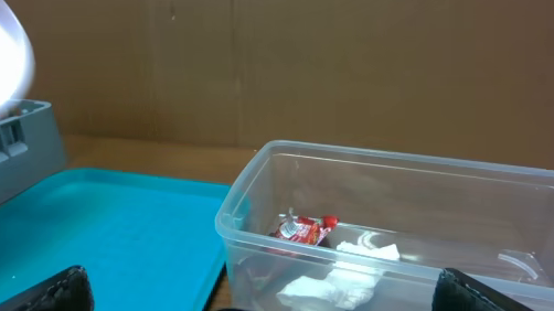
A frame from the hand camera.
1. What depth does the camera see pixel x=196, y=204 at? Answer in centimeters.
46.5 centimeters
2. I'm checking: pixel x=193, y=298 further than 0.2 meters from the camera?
yes
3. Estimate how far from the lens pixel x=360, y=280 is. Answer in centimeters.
25.2 centimeters
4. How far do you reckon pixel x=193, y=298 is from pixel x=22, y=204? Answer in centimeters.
28.9 centimeters
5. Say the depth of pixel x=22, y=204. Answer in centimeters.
44.5 centimeters
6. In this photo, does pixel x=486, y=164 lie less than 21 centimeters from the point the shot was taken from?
no
